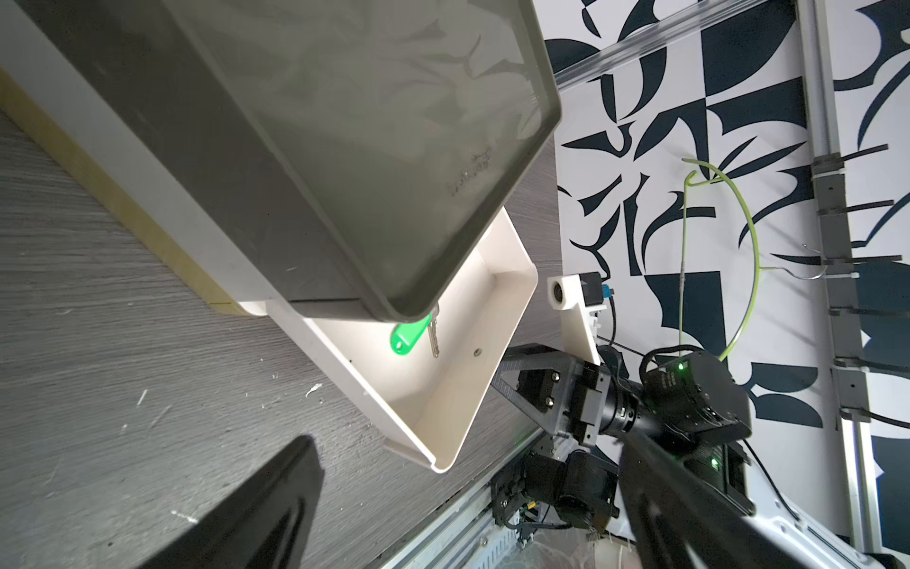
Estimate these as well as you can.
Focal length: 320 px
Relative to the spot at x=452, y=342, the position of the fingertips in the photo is lower.
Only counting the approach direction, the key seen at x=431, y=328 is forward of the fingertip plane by 0.198m.
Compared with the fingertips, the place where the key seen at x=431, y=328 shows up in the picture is higher.
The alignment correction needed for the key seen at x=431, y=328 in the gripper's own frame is 0.032m to the left and 0.101m down.
